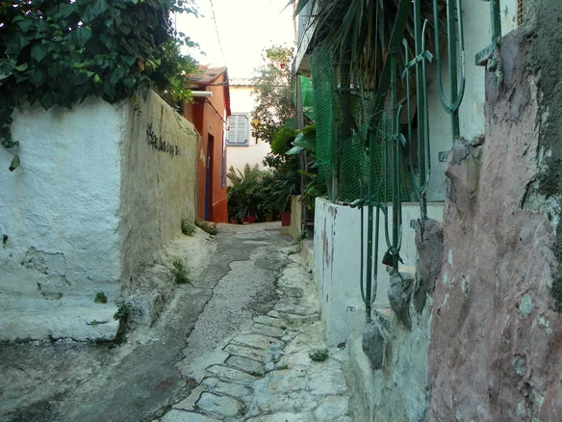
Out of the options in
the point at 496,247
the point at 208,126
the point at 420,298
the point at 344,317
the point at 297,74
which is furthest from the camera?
the point at 208,126

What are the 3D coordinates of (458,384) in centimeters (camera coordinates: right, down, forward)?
(47, 46, 142)

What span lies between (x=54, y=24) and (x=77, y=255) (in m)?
1.85

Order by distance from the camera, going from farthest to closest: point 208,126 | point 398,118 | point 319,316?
1. point 208,126
2. point 319,316
3. point 398,118

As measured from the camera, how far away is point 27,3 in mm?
4301

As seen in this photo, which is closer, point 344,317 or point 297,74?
point 344,317

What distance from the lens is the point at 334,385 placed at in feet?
11.4

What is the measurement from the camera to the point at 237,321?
497 cm

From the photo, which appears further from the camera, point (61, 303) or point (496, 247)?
point (61, 303)

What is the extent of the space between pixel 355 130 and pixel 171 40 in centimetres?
195

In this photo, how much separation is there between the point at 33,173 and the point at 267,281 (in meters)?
2.85

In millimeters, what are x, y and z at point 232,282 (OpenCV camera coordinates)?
(-552, 814, 6091)

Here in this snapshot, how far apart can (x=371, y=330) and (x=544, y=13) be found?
1.80m

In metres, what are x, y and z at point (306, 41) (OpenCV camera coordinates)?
(0.33, -2.19, 6.94)

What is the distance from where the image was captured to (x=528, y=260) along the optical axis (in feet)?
3.56

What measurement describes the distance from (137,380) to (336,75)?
317 cm

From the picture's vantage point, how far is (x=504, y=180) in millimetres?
1232

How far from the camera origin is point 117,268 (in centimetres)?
444

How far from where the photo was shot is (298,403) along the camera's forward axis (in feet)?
11.1

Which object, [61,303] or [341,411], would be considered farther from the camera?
[61,303]

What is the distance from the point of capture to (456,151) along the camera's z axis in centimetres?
153

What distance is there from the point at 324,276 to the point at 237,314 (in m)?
1.02

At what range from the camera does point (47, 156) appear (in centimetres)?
444
